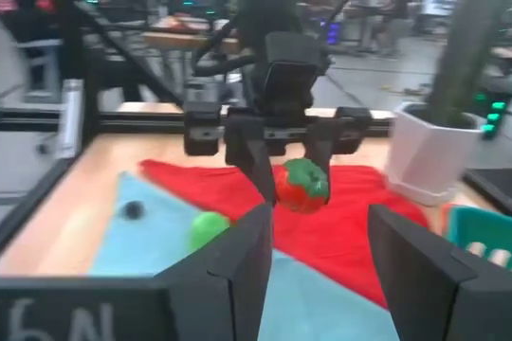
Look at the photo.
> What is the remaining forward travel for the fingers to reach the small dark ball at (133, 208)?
Estimated 28 cm.
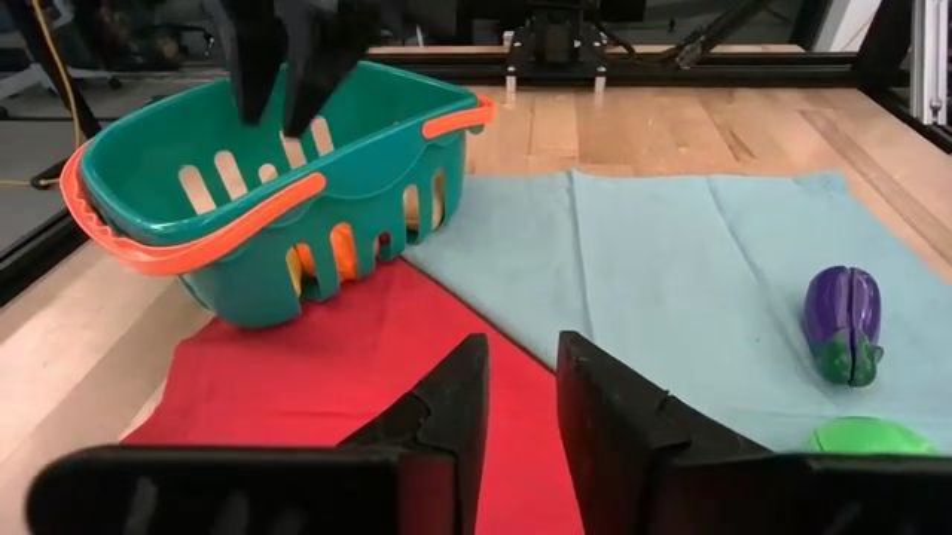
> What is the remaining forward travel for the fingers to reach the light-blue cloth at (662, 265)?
Estimated 20 cm.
